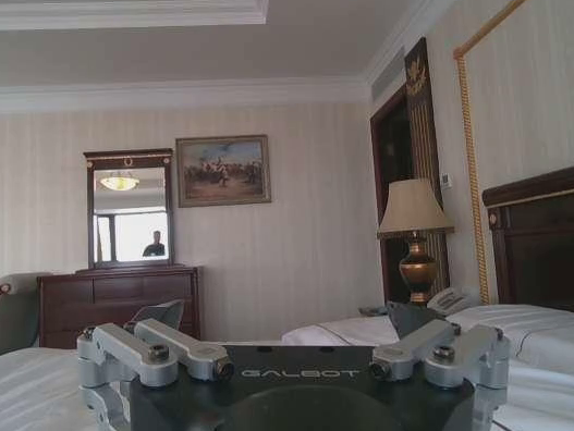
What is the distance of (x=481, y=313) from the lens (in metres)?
1.63

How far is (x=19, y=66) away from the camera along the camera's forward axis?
121.38 inches

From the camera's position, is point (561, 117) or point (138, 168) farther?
point (138, 168)

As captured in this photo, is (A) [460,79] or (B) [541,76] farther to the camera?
(A) [460,79]

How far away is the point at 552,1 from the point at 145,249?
3.06 meters

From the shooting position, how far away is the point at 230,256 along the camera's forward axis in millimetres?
3585

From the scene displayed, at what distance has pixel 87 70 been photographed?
3.24 meters

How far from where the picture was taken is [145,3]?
8.755 feet

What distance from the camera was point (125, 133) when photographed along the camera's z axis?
3.58m

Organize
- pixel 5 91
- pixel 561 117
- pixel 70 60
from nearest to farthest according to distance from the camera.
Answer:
pixel 561 117
pixel 70 60
pixel 5 91

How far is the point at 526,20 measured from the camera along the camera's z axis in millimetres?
1826

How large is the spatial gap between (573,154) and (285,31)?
203.0 centimetres

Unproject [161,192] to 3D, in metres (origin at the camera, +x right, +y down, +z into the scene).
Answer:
(-1.056, -0.196, 3.545)

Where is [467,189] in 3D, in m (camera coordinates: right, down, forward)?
(0.962, -0.136, 2.322)

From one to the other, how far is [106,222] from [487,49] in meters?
2.95

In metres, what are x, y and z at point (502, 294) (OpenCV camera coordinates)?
(0.964, 0.355, 1.957)

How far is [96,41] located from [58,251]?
5.570 feet

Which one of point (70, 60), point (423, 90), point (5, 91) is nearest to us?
point (423, 90)

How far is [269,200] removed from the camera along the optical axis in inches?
144.55

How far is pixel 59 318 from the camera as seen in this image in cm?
293.8

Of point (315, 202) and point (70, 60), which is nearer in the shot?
point (70, 60)

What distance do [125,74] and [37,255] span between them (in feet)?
5.40

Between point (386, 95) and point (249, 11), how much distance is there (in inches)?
51.28
